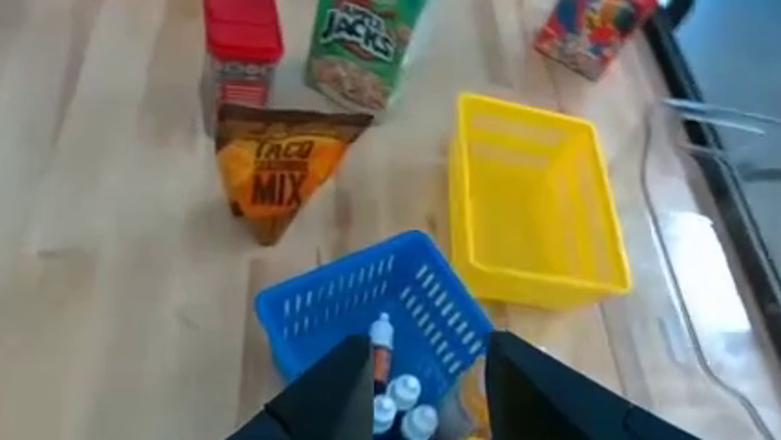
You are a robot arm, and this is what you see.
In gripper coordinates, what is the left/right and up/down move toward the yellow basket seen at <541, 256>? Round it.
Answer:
Right 11 centimeters, then down 9 centimeters.
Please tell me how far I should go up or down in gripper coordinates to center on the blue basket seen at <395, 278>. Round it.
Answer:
Down 8 centimeters.
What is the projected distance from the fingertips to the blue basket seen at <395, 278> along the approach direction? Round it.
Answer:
25 centimeters.
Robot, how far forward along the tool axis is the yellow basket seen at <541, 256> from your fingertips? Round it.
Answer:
32 centimeters.
